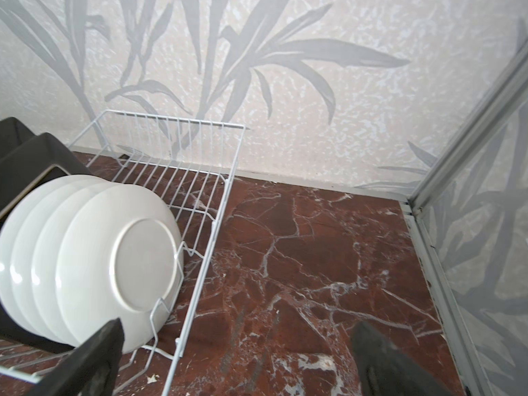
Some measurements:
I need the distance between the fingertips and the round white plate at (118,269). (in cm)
21.3 cm
